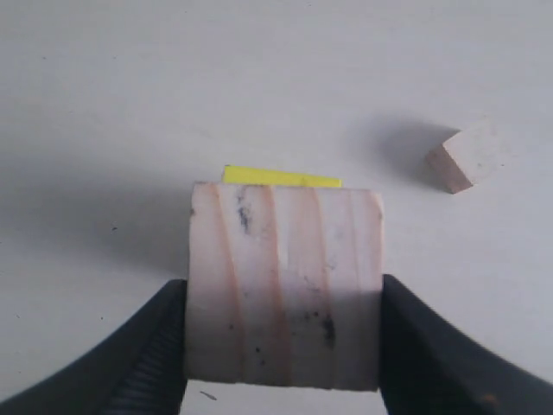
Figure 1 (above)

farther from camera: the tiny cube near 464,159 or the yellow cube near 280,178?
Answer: tiny cube
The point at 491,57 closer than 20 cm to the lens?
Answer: no
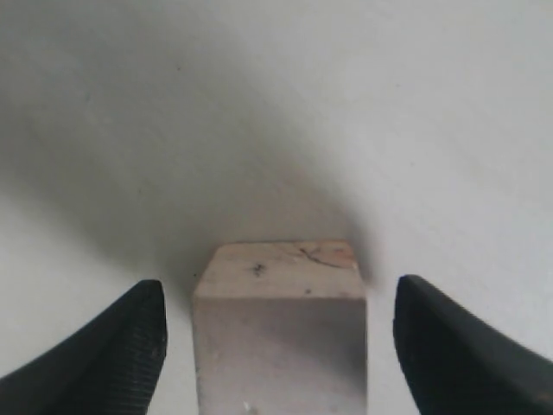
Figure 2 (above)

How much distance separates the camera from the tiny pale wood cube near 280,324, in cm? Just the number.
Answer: 9.9
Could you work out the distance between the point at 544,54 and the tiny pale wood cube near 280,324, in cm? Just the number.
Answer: 10.6
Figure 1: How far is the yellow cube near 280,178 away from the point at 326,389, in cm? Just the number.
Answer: 14.9
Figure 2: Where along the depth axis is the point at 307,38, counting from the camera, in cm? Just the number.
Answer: 12.5
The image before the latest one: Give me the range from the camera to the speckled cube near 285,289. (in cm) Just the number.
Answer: 10.3
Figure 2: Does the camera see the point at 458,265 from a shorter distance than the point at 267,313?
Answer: no
